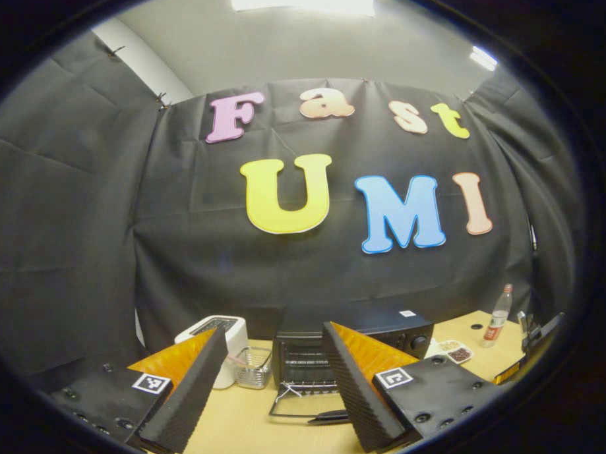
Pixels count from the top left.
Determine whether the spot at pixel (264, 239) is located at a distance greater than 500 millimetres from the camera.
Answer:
yep
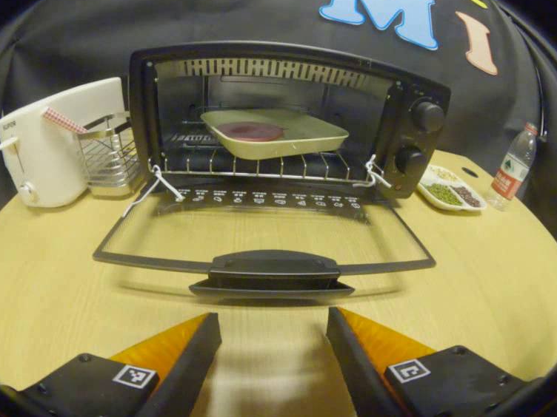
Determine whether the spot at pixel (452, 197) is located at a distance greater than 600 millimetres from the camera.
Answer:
nope
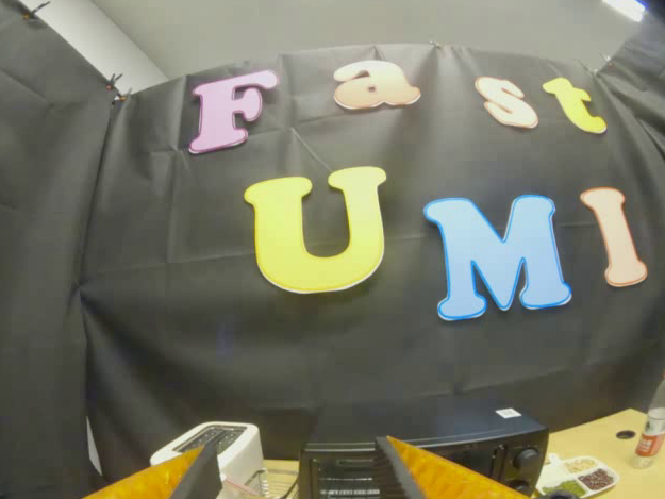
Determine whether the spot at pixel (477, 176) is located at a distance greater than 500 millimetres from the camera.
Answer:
yep
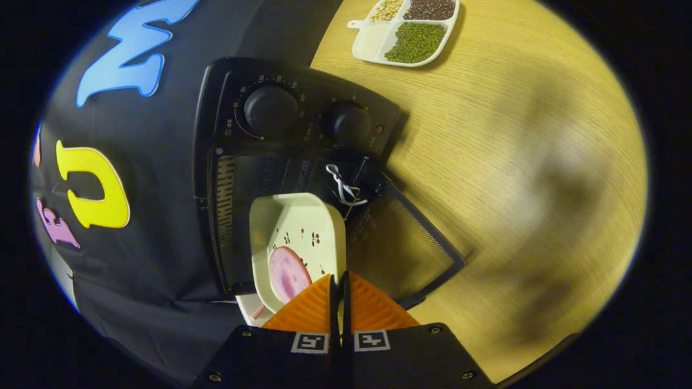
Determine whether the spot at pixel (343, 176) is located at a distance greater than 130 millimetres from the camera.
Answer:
yep
